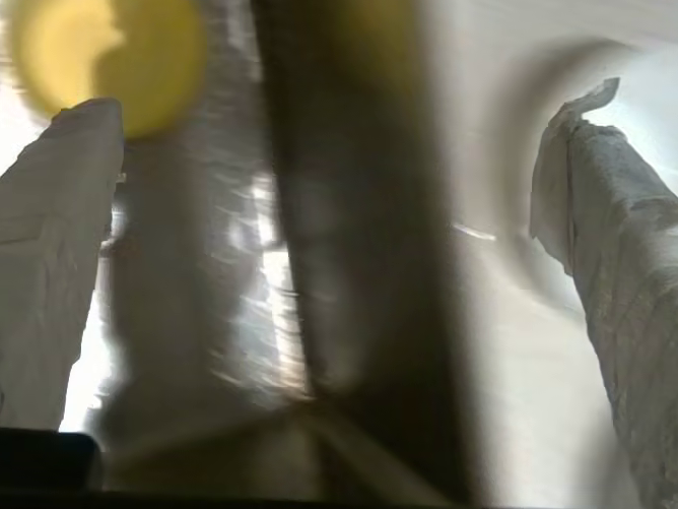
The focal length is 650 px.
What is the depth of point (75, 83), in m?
0.44
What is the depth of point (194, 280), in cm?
45.8
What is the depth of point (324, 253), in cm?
41.7
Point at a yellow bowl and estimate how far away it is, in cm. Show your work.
Pixel: (99, 30)
Edges: (3, 8), (207, 62)
Apparent span = √((207 − 3)² + (62 − 8)²) = 211 px
True span ≈ 13.9 cm
Distance from the camera = focal length × true span / apparent span = 650 × 13.9 / 211 = 42.8 cm
